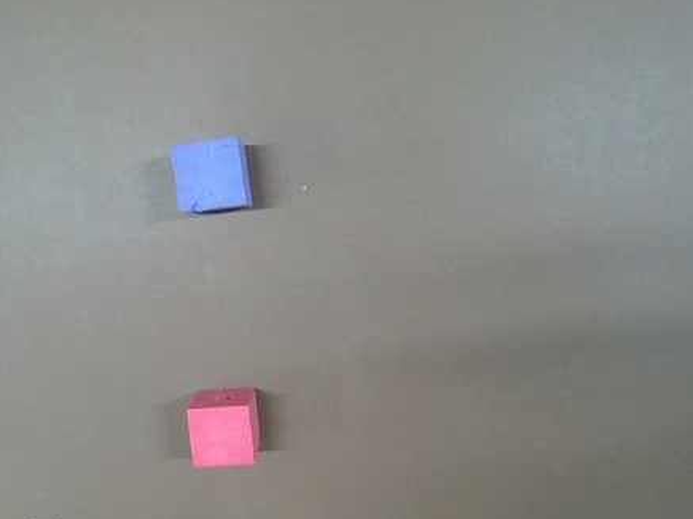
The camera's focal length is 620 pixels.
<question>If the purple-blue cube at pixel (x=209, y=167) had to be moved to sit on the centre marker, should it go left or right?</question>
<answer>right</answer>
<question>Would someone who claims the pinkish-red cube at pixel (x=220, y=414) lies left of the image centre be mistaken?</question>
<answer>no</answer>
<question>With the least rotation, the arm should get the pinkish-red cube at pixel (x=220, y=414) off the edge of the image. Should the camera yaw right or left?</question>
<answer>right</answer>
